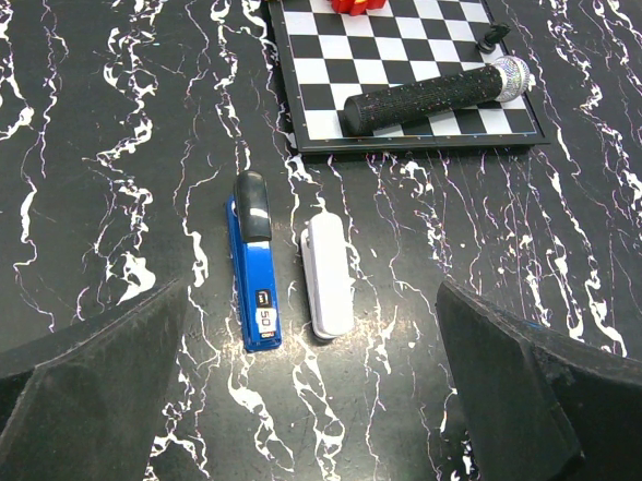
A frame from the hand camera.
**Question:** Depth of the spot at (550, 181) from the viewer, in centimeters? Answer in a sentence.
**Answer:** From where the picture was taken, the spot at (550, 181) is about 52.1 centimetres away.

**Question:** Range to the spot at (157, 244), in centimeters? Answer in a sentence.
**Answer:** The spot at (157, 244) has a depth from the camera of 38.3 centimetres.

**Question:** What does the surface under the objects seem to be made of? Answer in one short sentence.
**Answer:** It seems to be made of black marble, or something patterned to look like it, with white veins.

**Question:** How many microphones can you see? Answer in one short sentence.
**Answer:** I can see one microphone.

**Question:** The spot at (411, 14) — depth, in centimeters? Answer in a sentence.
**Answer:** Measured from the camera, the spot at (411, 14) is 54.5 centimetres away.

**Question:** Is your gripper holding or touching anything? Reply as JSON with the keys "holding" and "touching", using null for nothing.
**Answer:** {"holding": null, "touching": null}

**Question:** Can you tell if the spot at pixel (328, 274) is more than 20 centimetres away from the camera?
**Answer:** yep

